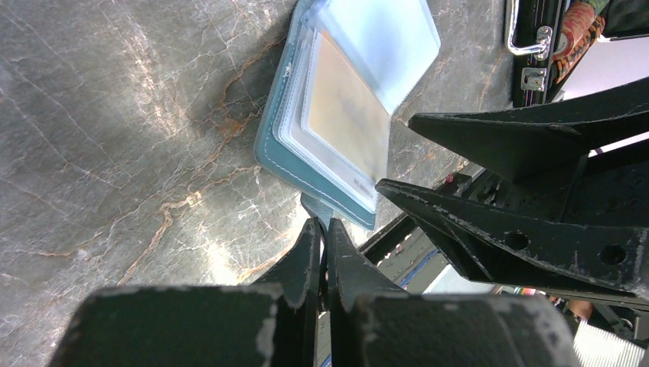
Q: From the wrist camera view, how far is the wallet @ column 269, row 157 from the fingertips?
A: 40 millimetres
